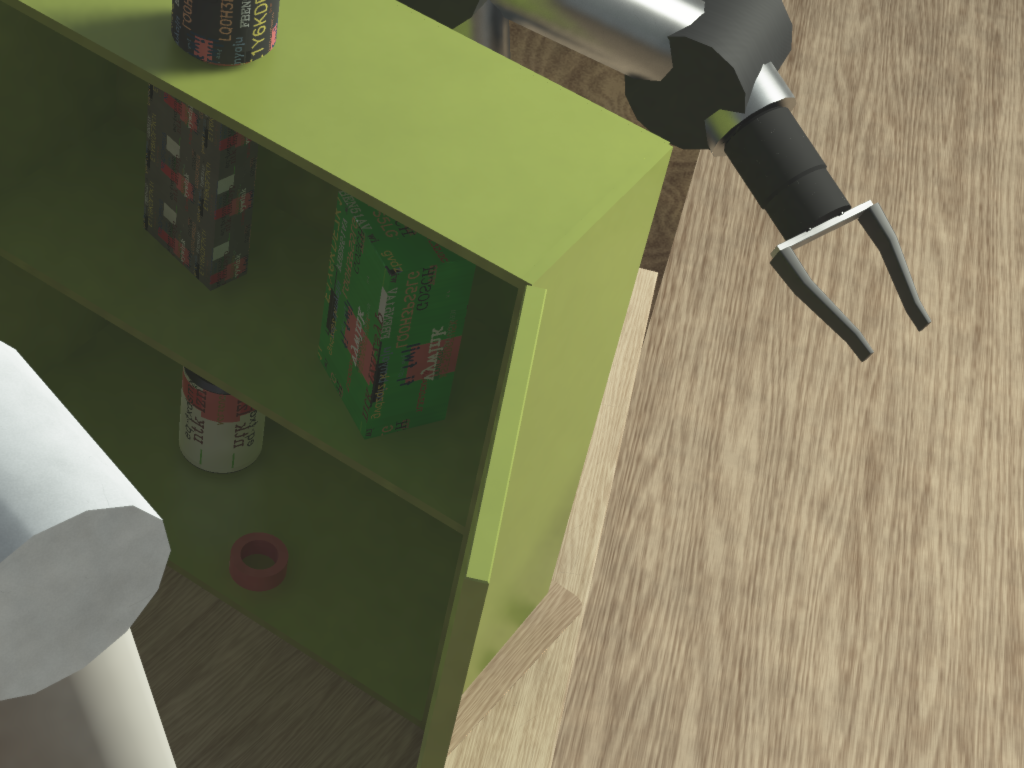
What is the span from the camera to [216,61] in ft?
4.366

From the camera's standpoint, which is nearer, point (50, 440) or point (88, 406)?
point (50, 440)

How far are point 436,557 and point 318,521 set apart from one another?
108 millimetres

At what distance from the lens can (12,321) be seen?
5.541ft

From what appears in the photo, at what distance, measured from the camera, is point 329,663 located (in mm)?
1614

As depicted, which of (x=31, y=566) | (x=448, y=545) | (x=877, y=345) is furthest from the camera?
(x=877, y=345)

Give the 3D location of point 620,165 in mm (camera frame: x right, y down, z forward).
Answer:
(74, -149, 1335)

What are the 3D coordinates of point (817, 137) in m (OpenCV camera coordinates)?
(0.565, -0.456, 3.626)

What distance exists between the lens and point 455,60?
138.8 cm

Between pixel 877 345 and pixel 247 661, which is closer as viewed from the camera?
pixel 247 661

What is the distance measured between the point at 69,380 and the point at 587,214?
2.218 feet

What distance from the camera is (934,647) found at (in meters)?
2.821

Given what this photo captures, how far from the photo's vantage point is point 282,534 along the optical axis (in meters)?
1.699

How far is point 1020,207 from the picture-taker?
3.577m

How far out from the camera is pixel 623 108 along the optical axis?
199.5 cm

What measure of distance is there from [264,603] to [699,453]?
4.786ft

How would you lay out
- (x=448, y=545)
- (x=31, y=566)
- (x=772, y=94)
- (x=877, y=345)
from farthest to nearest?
(x=877, y=345), (x=448, y=545), (x=772, y=94), (x=31, y=566)

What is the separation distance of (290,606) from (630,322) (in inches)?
20.11

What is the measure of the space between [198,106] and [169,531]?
48.9cm

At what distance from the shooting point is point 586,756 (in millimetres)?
2595

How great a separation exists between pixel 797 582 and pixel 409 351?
1.571 metres

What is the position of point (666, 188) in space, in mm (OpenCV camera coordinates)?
(162, -205, 2054)
